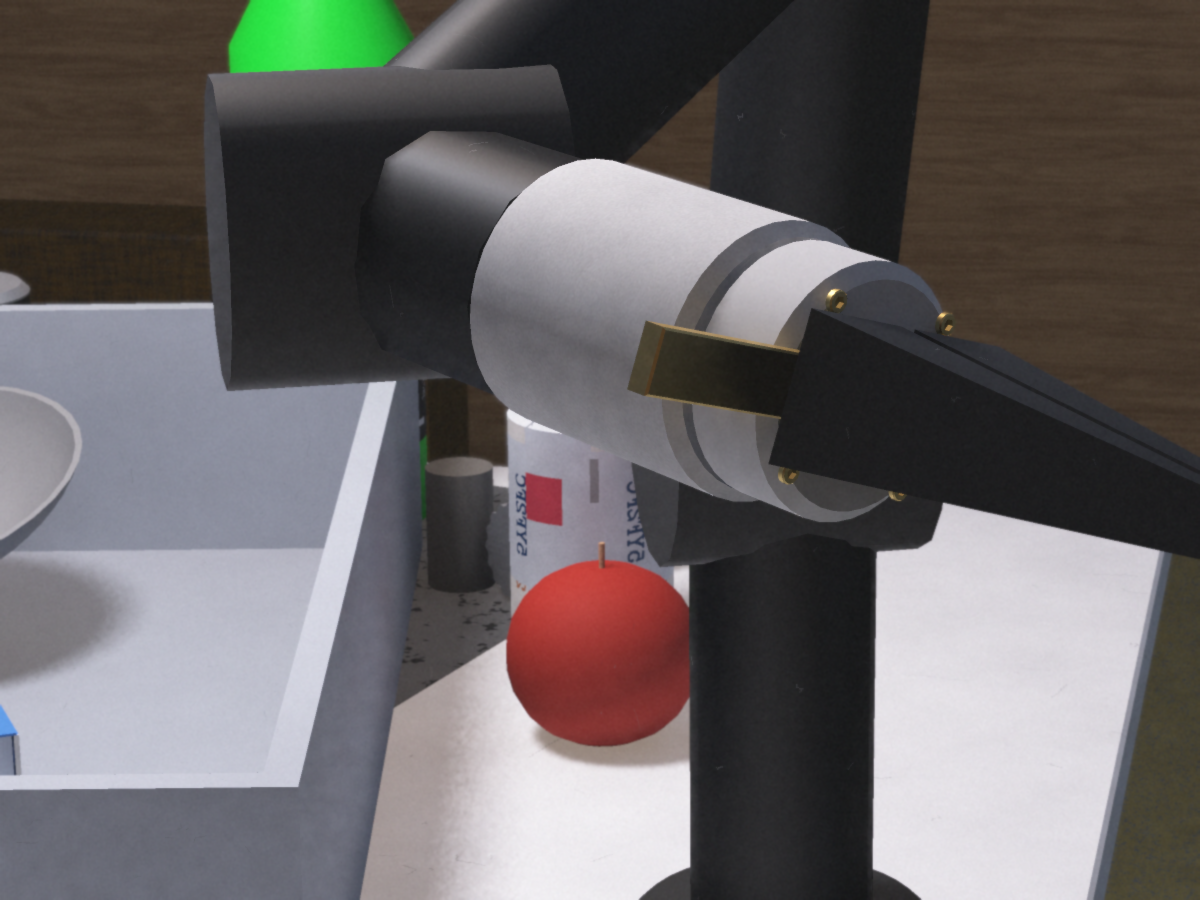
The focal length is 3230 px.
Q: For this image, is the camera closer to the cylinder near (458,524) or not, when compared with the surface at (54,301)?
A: yes
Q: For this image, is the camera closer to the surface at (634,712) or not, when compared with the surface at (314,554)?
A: yes
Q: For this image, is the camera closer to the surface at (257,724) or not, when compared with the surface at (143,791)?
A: no
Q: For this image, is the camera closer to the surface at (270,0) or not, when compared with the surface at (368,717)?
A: no
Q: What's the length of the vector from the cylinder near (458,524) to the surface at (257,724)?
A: roughly 0.6 ft
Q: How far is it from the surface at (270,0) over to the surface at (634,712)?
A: roughly 1.4 ft
